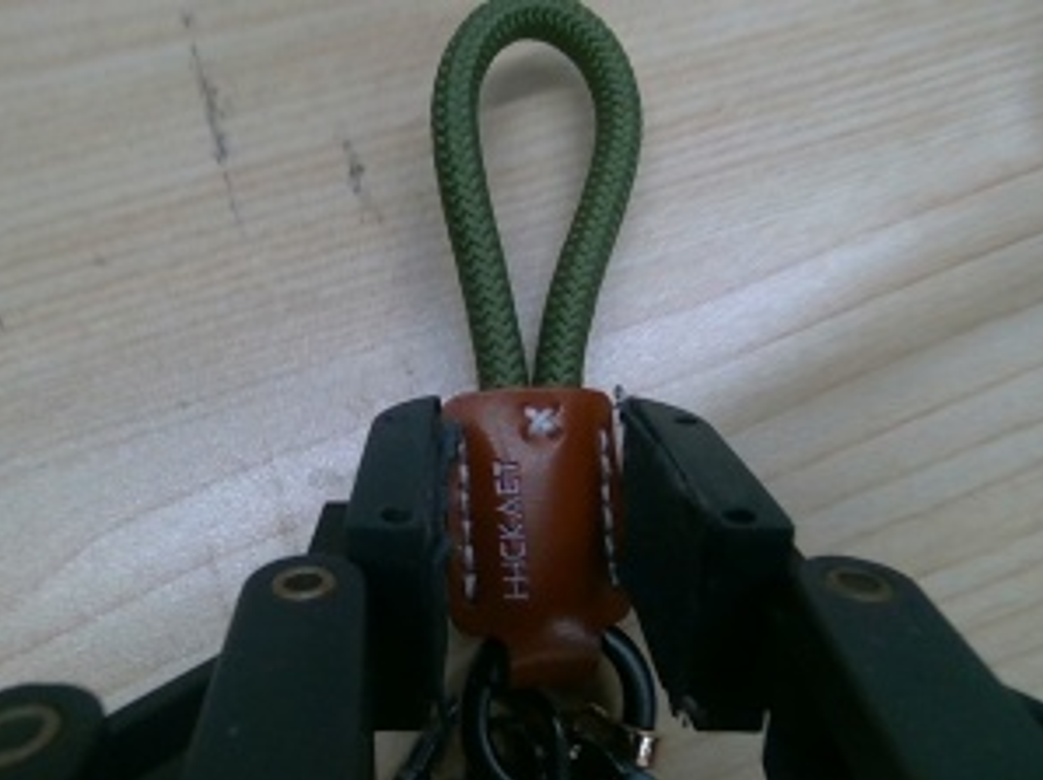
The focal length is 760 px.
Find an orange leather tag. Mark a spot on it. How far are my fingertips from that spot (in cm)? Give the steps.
Where the fingertips would meet: at (520, 470), depth: about 11.4 cm
Orange leather tag: at (533, 480), depth: about 8.9 cm
Forward = object depth - fingertip depth = 8.9 - 11.4 = -2.5 cm
Right of the fingertips: about 0.0 cm
Down from the fingertips: about 0.0 cm
Straight-line distance = sqrt(forward^2 + right^2 + down^2) = sqrt((-2.5)^2 + 0.0^2 + 0.0^2) = 2.5 cm
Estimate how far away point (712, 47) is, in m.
0.132
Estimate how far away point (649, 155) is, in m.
0.129
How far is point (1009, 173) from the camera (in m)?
0.128
